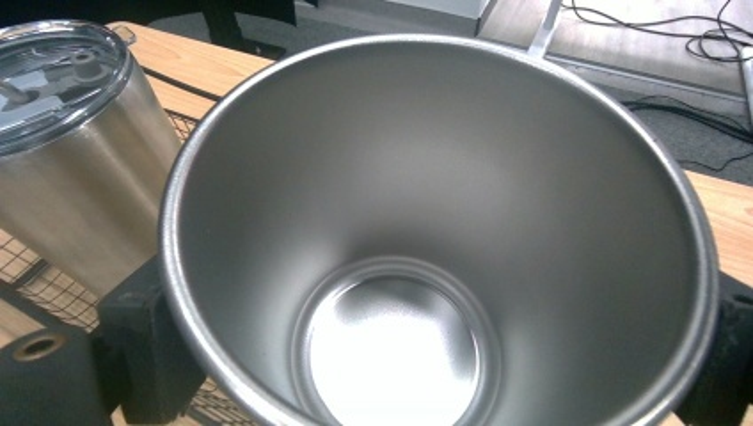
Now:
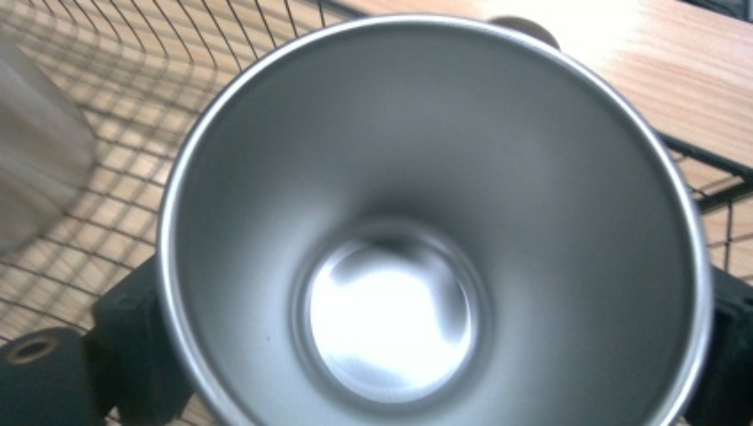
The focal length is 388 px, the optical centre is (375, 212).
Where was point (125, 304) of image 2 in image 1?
on the gripper
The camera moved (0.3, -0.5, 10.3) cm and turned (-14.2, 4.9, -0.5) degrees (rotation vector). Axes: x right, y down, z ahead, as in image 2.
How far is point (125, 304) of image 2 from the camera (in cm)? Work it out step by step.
Same point in image 1: it moves with the camera, so can't triangulate
Depth ≈ 6.1 cm
